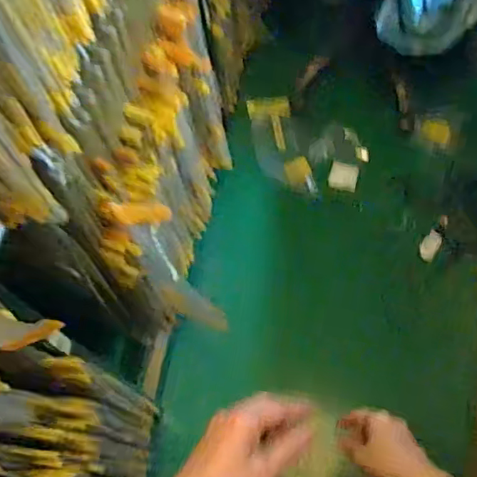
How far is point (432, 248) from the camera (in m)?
1.480
